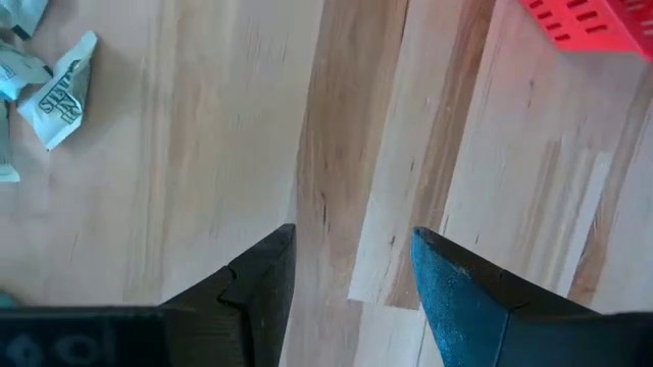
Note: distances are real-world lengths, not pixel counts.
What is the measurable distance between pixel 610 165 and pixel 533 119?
0.055 meters

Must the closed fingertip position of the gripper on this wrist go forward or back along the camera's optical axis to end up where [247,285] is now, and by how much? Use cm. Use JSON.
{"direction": "back", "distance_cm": 4.4}

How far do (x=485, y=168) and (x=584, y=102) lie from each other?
6.5 cm

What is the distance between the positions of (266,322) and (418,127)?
0.465 ft

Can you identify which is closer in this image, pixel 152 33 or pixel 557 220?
pixel 152 33

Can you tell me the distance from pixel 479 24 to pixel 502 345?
16.9cm

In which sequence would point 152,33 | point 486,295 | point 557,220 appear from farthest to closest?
1. point 557,220
2. point 152,33
3. point 486,295

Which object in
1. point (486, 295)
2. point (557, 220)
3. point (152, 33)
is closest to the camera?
point (486, 295)

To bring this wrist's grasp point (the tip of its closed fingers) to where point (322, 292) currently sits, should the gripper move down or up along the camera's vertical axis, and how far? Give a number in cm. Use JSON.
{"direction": "down", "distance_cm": 4.4}

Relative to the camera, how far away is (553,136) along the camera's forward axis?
0.607ft

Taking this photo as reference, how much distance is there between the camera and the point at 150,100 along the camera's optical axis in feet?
0.582

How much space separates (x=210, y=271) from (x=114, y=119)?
100 millimetres

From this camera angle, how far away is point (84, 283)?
0.194 metres

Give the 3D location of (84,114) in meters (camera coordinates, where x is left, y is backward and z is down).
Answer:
(0.133, -0.178, -0.039)

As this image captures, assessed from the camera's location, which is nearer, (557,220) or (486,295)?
(486,295)

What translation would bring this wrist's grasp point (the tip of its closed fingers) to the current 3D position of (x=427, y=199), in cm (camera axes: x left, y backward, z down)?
(-4.6, -8.0, -1.2)

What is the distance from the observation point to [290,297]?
96 mm

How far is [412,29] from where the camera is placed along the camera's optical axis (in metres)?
0.174

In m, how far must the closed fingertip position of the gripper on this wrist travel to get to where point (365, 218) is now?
0.082

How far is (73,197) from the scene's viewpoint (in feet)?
0.607

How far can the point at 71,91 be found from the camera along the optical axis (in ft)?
0.539

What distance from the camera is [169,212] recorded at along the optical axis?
188 mm

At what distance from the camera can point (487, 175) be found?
0.188 meters

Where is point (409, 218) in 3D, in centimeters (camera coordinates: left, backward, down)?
(-4.7, -19.1, 1.9)

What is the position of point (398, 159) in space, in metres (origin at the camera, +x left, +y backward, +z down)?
(-0.039, -0.186, -0.015)

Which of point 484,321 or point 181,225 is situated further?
point 181,225

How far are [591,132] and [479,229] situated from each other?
3.27 inches
